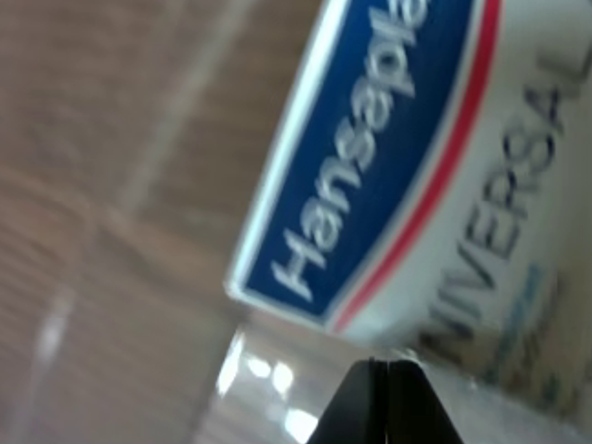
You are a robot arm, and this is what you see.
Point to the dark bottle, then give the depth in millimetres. I can't spot any dark bottle.
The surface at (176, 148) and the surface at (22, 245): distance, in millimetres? About 62 millimeters, straight-line.
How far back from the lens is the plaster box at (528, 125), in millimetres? Estimated at 109 millimeters.
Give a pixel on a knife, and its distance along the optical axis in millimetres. I don't see the knife anywhere in the frame.
